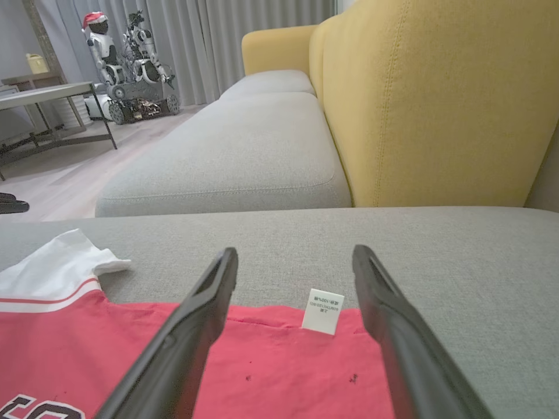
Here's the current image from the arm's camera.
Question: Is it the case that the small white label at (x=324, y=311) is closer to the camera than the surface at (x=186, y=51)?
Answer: Yes

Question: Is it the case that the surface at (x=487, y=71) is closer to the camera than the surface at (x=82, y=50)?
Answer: Yes

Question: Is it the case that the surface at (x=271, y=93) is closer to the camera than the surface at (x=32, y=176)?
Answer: Yes

